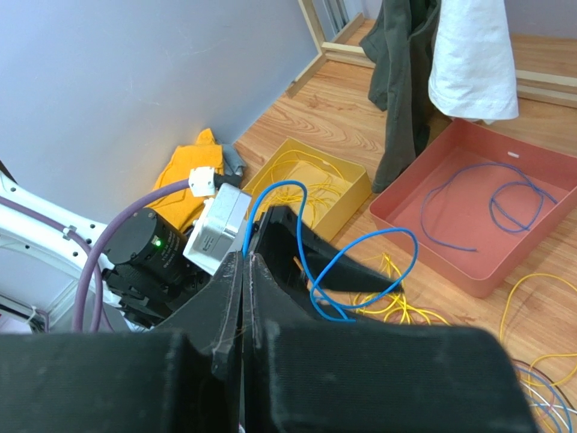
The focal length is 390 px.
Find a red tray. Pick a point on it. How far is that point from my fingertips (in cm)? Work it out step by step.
Where the fingertips would meet: at (240, 260), depth ≈ 14.9 cm
Red tray: at (467, 145), depth ≈ 59.5 cm
Forward = object depth − fingertip depth = 59.5 − 14.9 = 44.6 cm
Right of the fingertips ≈ 34.9 cm
Down from the fingertips ≈ -12.5 cm
Distance = √(forward² + right² + down²) = √(44.6² + 34.9² + (-12.5)²) = 58.0 cm
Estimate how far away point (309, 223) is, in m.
0.67
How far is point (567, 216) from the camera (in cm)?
48.9
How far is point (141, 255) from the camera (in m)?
0.31
